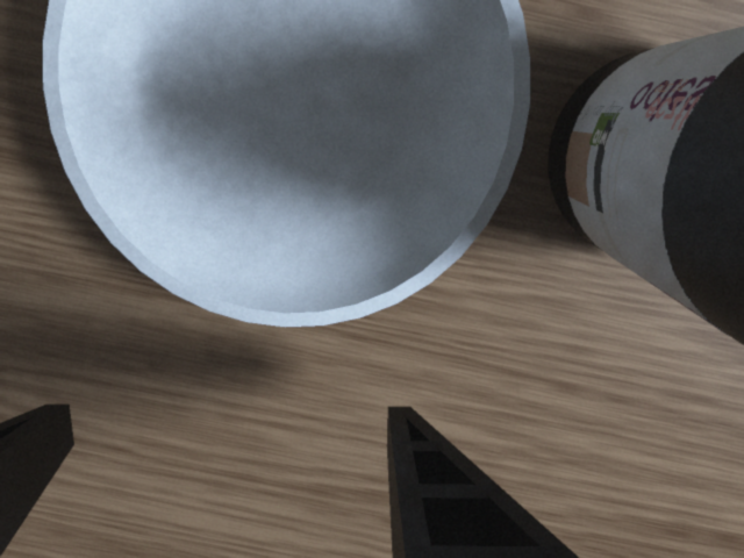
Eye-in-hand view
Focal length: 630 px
### How far apart sideways are the gripper tips and the spot at pixel x=560, y=102, and in what direction? Use meters. Format: JSON Use signs: + is right.
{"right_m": 0.069}

### which direction should the robot hand go, and how much, to face the bowl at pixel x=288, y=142 straight on
Use meters. Format: JSON Positive means right and down.
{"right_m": 0.011, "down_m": -0.054}

### What horizontal-and-vertical displacement aligns the gripper with the spot at pixel x=71, y=535? Use meters. Format: JSON Count right and down as positive.
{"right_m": -0.051, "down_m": 0.048}

### What depth does the camera see the bowl at? Use meters. Format: JSON
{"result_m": 0.134}

### How far are the fingers' ends from the spot at pixel x=569, y=393? Use meters. Format: JSON
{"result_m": 0.080}

